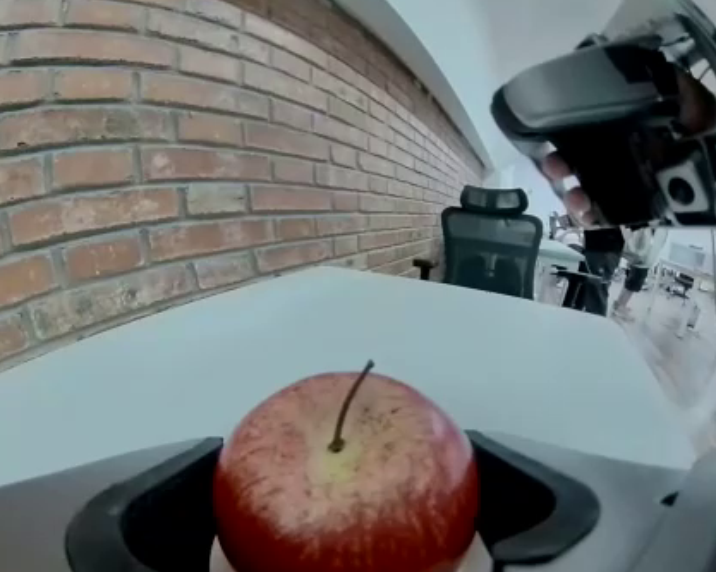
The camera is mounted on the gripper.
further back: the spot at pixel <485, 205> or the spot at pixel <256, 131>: the spot at pixel <485, 205>
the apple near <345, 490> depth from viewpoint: 2.2 inches
